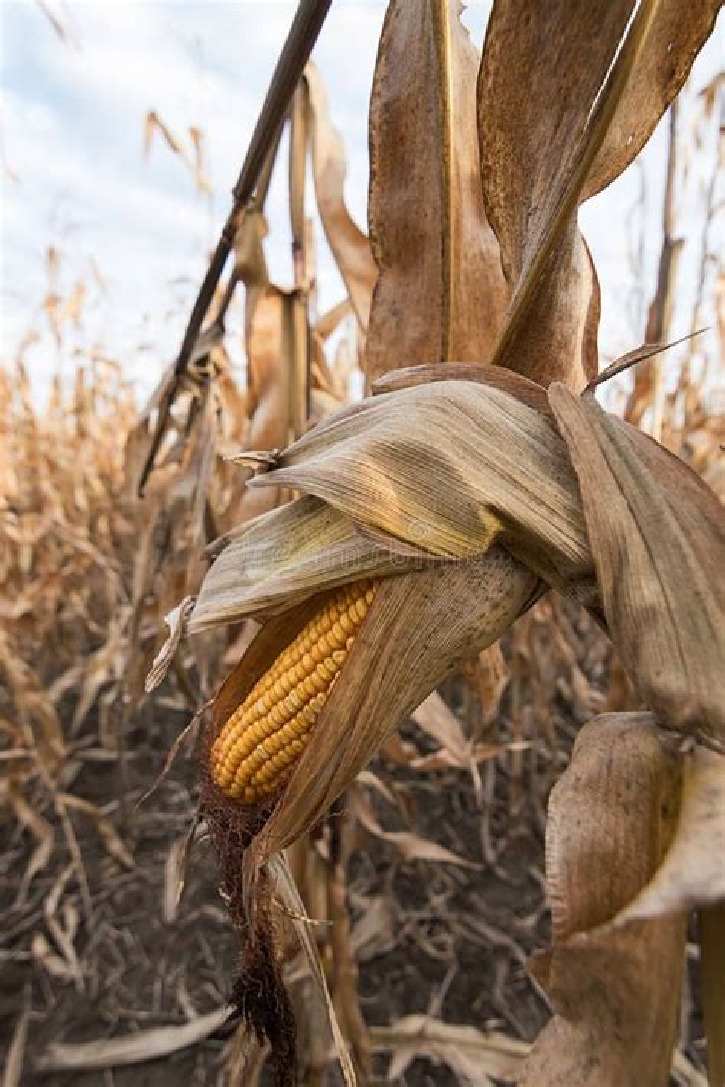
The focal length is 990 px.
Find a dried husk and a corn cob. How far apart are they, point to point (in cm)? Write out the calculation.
Dried husk: at (395, 673), depth ≈ 34.4 cm
Corn cob: at (288, 700), depth ≈ 36.3 cm
Difference across the image ≈ 4.1 cm
Depth difference = 36.3 - 34.4 = 1.9 cm
Straight-line distance = √(difference across the image² + depth difference²) = √(4.1² + 1.9²) = 4.5 cm
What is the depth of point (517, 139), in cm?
37.6
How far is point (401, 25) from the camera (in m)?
0.44
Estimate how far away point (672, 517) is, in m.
0.31
